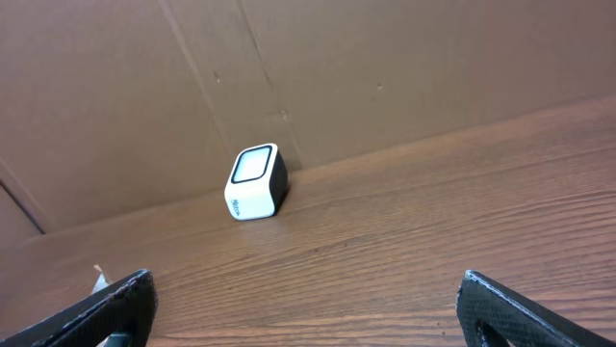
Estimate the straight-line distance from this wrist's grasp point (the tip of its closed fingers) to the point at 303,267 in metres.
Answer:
0.306

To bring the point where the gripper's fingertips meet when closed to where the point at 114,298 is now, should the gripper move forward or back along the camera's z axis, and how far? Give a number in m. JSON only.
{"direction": "back", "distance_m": 0.019}

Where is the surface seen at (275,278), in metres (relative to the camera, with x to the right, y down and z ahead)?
(-0.037, 0.132, 0.390)

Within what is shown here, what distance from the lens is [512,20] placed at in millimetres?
486

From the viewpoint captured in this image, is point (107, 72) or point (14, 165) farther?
point (14, 165)

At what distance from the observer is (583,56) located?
491mm

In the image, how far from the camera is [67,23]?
621 millimetres

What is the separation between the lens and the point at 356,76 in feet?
1.860

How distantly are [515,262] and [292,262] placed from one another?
24.6 centimetres

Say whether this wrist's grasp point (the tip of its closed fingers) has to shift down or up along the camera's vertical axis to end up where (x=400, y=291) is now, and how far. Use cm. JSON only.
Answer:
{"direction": "down", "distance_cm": 8.3}

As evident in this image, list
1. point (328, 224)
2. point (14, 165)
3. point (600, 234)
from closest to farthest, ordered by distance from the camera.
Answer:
point (600, 234) < point (328, 224) < point (14, 165)

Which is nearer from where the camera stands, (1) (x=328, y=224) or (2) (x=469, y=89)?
(1) (x=328, y=224)

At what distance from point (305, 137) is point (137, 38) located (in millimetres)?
384

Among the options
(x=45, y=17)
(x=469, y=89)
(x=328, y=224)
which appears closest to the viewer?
(x=328, y=224)

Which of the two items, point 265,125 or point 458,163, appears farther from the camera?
point 265,125

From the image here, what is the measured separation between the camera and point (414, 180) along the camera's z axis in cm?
47.7

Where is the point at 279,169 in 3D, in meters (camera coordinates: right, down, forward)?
(-0.046, -0.006, 0.569)

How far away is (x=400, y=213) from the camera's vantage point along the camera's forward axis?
0.418 meters

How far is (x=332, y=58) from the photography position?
0.560 m

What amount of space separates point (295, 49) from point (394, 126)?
23.2cm

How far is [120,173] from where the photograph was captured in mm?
774

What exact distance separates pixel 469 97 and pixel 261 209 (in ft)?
1.355

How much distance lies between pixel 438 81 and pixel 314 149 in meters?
0.264

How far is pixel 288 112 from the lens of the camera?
62.2 centimetres

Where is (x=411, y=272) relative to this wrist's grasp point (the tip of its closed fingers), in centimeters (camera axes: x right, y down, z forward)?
(11.1, 7.0, 23.0)

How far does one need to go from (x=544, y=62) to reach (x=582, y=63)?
0.055 m

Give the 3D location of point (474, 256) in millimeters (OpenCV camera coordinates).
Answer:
(171, 85, 314)
